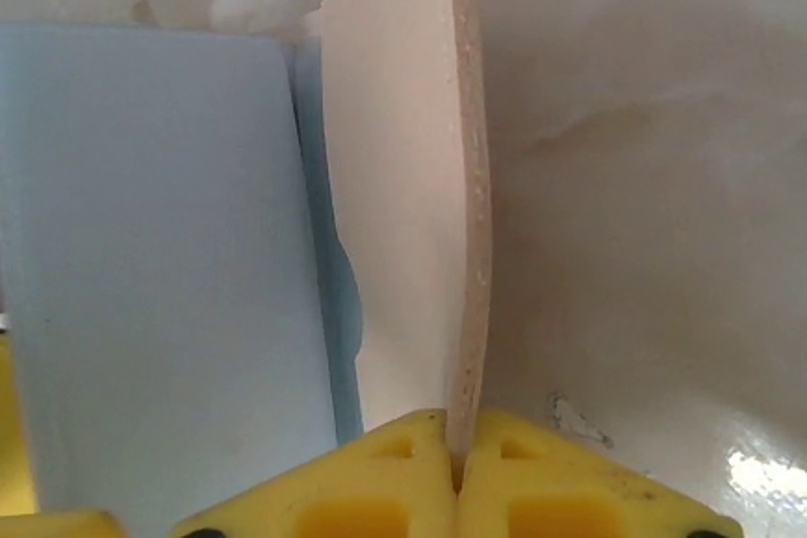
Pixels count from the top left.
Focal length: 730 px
Prompt: What's the approach-axis offset to the card holder at x=160, y=260 from the fingertips in millimeters?
Response: The approach-axis offset between the TCP and the card holder at x=160, y=260 is 27 mm.

Prompt: How far vertically does the card holder at x=160, y=260 sit from the gripper's forward line, in the gripper's own frame in millimeters?
Response: In the tool frame, the card holder at x=160, y=260's up/down displacement from the approach line is 12 mm up.

Prompt: Side offset from my fingertips to the card holder at x=160, y=260 in millimeters?
Response: For the fingers to line up with the card holder at x=160, y=260, the hand should shift 46 mm to the left.

